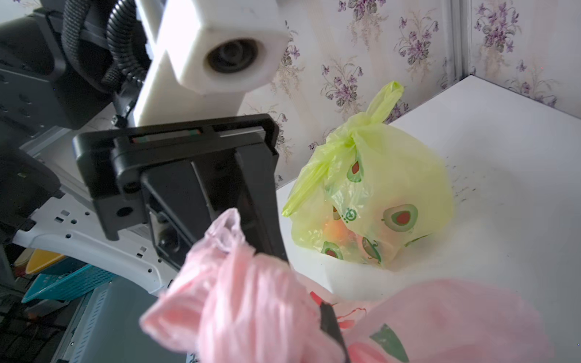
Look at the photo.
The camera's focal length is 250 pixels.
Give the depth of point (x=77, y=291) relative to the camera.
Options: 65.9 inches | 31.8 inches | 45.8 inches | 22.1 inches
Answer:
31.8 inches
Straight-line distance, point (x=304, y=50) to point (x=96, y=102)?
Options: 9.7 inches | 19.4 inches | 4.8 inches | 38.9 inches
Answer:
19.4 inches
Point (x=67, y=333) and point (x=267, y=158): which is further from the camera?
Options: point (x=267, y=158) | point (x=67, y=333)
Answer:
point (x=67, y=333)
Which has the larger distance to the camera, point (x=201, y=165) or point (x=96, y=102)?
Options: point (x=201, y=165) | point (x=96, y=102)
Answer:
point (x=96, y=102)
